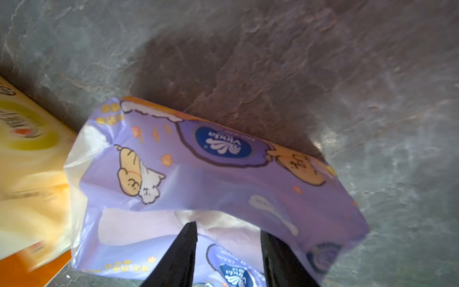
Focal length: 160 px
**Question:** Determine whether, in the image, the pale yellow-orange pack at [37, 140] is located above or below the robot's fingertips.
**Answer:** above

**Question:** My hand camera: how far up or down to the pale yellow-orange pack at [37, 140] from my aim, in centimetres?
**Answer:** 4.0 centimeters up

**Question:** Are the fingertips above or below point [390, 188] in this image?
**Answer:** below

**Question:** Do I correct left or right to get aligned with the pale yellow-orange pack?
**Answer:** left

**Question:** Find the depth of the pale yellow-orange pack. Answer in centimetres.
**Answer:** 10.7 centimeters

